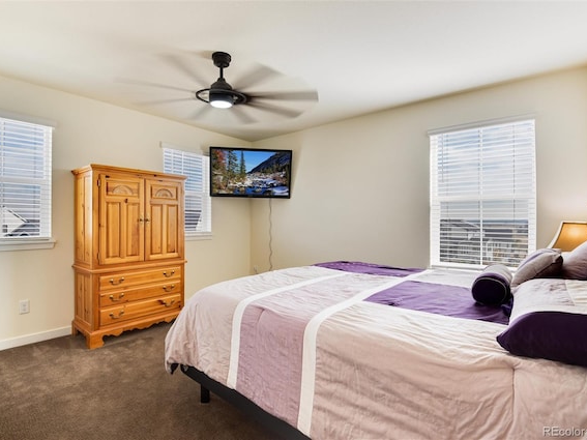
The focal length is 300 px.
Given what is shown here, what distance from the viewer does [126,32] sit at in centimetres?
214

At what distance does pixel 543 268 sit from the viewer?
1716 millimetres

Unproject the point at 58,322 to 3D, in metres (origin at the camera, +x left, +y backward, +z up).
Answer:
(2.54, -3.10, -1.10)

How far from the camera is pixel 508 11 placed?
205 cm

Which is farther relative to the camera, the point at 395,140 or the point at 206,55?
the point at 395,140

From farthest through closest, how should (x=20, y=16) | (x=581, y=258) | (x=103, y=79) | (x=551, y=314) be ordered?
1. (x=103, y=79)
2. (x=20, y=16)
3. (x=581, y=258)
4. (x=551, y=314)

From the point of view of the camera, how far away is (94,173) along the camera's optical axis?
288 centimetres

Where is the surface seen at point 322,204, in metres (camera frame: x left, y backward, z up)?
(-0.41, -4.40, 0.23)

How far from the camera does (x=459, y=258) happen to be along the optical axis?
11.3 ft

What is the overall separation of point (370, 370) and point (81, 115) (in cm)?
383

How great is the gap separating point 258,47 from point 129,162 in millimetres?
2299

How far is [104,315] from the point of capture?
2909 millimetres

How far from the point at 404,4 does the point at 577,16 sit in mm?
1210

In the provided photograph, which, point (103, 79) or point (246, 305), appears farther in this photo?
point (103, 79)

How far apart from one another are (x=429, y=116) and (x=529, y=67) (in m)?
0.94

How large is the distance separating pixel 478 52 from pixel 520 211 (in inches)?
62.9

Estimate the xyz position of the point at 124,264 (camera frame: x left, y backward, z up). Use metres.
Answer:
(1.80, -3.10, -0.47)

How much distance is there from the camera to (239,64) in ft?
8.58

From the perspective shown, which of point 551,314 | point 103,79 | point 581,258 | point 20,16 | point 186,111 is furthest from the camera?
point 186,111

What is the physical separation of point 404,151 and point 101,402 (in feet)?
12.4

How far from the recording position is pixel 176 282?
11.7 feet

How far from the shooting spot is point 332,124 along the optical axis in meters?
4.30

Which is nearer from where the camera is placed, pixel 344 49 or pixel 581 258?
pixel 581 258
